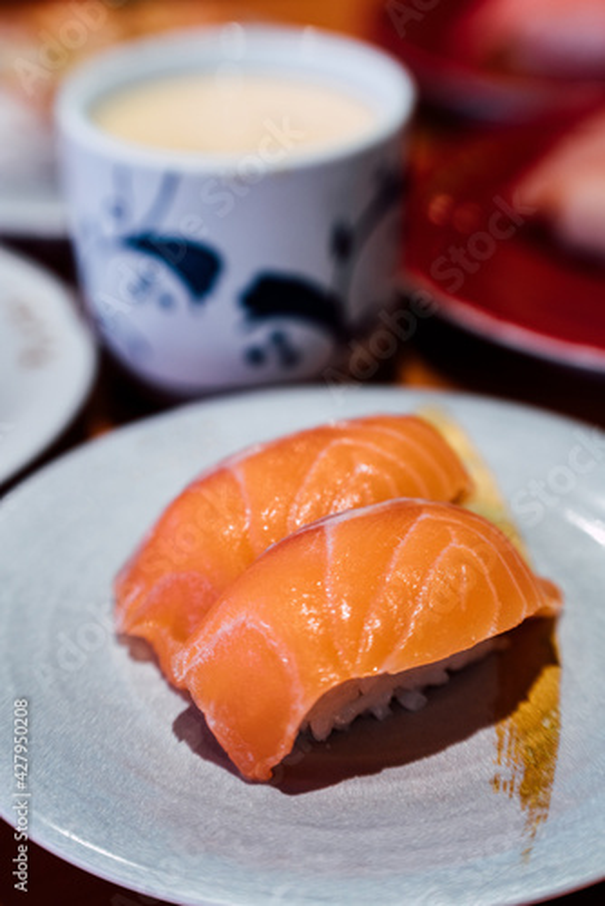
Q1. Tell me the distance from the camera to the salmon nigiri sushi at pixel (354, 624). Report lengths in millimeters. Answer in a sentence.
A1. The depth of the salmon nigiri sushi at pixel (354, 624) is 255 mm.

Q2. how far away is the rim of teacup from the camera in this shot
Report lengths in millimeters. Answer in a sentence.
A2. Relative to the camera, the rim of teacup sits at a depth of 367 mm.

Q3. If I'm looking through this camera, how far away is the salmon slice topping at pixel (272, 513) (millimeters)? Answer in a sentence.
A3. In this image, the depth of the salmon slice topping at pixel (272, 513) is roughly 279 mm.

